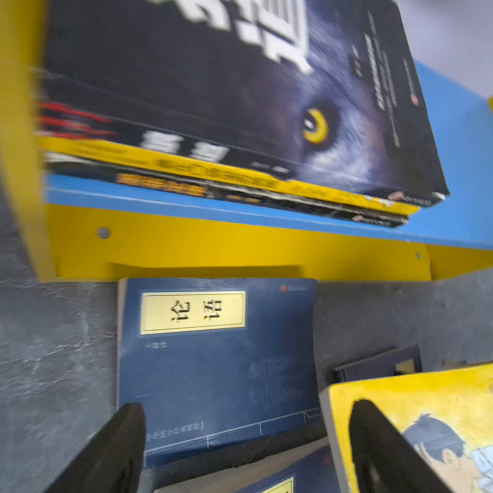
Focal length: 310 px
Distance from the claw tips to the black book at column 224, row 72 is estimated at 0.120m.
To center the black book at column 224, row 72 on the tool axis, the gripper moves 0.006m left and 0.091m up.
